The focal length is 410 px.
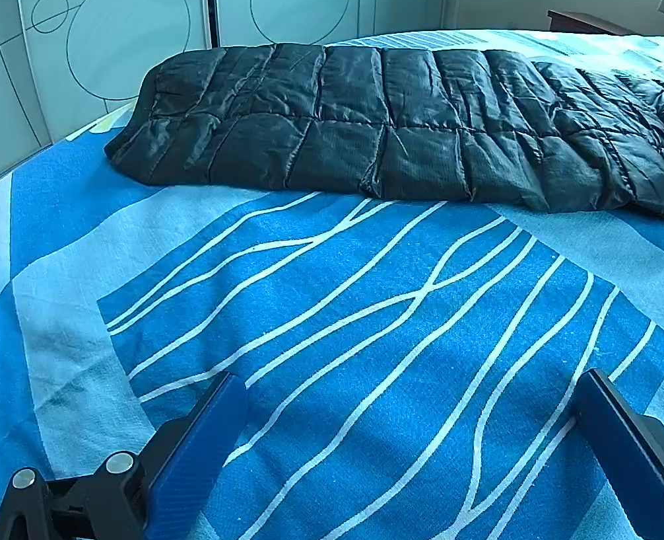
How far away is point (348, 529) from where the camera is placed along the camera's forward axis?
82 millimetres

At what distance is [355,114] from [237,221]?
0.084 m

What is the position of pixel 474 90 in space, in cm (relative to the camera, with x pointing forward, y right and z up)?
(20.8, 8.0, 10.6)

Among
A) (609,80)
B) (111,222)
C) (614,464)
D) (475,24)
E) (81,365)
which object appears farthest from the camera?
(475,24)

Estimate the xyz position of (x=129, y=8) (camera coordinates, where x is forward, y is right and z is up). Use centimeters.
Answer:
(115.3, -83.4, 95.5)

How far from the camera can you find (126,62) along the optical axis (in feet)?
4.209

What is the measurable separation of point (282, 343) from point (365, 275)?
0.125 feet

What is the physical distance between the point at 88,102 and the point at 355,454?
169.2 cm

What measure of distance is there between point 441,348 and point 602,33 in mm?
1655

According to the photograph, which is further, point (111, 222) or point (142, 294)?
point (111, 222)

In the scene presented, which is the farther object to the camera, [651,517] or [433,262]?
[433,262]

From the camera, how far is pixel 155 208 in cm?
17.3

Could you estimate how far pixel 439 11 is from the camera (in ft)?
6.369

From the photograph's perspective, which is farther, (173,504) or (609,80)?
(609,80)

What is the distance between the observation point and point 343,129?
0.187 metres

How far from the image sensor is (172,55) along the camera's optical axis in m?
1.378

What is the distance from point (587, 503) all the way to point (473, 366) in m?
0.053

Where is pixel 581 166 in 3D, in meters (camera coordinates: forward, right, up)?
(0.152, 0.111, 0.048)

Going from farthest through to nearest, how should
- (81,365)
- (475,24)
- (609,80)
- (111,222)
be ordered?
(475,24)
(609,80)
(111,222)
(81,365)

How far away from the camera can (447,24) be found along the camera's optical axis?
2.006m

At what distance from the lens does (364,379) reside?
0.361ft

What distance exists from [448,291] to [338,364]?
4.5 cm

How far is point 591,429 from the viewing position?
0.085 m
